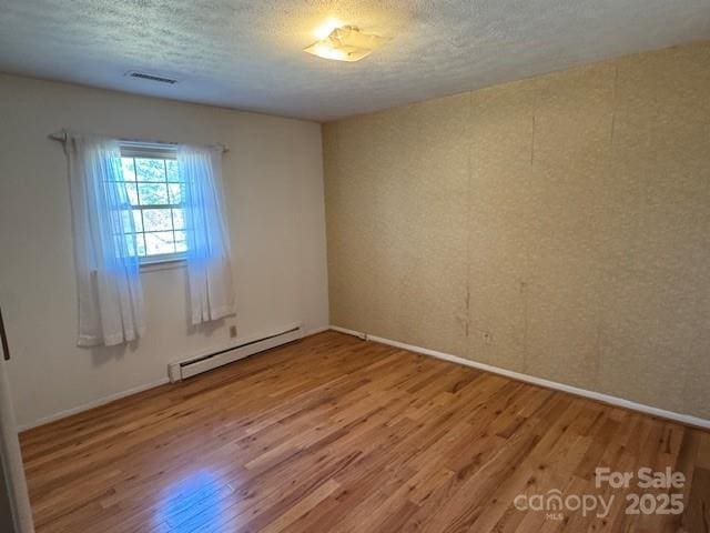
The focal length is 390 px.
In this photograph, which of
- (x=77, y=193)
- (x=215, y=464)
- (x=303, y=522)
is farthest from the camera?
(x=77, y=193)

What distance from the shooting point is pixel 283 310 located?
4379 millimetres

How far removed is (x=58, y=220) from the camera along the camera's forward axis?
2822mm

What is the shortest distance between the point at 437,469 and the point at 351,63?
2.55 metres

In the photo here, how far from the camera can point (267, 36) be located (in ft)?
6.91

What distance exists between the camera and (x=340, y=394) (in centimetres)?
315

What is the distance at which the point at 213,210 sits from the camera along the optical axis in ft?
11.8

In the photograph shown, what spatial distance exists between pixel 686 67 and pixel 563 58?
27.3 inches

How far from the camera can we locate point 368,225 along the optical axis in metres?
4.27

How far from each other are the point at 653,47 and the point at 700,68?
0.95ft

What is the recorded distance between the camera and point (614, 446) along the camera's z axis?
2.36 m

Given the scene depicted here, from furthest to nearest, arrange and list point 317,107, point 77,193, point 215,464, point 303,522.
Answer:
point 317,107 → point 77,193 → point 215,464 → point 303,522

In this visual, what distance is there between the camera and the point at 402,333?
163 inches

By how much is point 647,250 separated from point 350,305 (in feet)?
9.54

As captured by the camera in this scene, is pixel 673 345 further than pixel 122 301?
No

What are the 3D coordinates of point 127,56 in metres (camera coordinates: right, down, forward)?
(-1.35, -1.24, 2.31)

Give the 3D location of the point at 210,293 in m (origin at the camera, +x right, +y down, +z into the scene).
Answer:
(-1.34, 0.25, 3.63)

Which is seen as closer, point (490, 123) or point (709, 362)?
point (709, 362)

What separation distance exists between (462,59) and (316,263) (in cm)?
277

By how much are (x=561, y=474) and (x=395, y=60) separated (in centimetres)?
265

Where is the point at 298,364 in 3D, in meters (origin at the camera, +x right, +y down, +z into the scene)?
(-0.54, 0.95, 3.79)

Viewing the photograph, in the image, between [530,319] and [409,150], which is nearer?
[530,319]

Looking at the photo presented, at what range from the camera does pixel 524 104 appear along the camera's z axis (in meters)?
3.04
